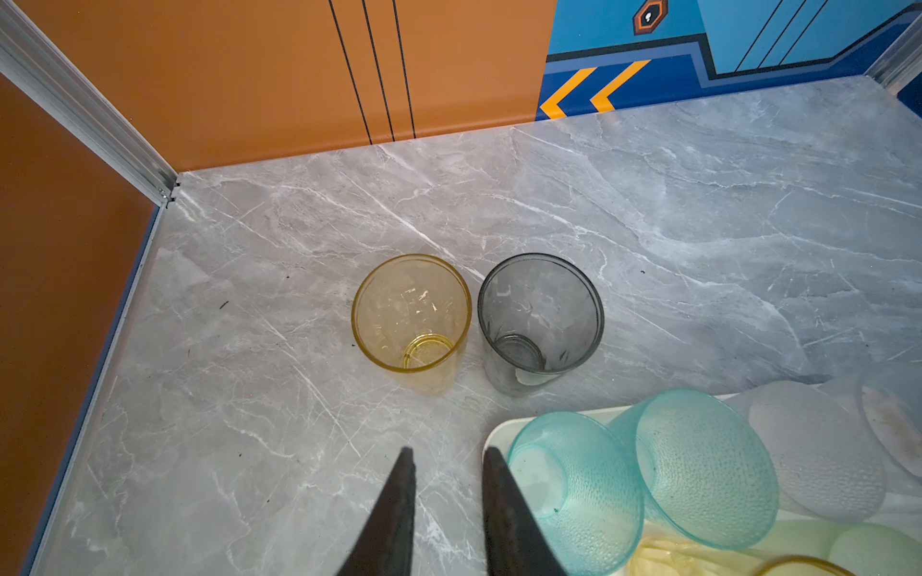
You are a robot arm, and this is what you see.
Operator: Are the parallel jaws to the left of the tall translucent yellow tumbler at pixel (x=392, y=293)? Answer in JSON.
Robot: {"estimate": false}
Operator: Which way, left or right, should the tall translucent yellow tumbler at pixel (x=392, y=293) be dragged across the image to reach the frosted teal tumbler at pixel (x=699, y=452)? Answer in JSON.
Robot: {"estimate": "right"}
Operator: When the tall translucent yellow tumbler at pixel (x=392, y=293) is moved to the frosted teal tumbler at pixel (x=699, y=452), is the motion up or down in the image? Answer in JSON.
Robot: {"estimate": "down"}
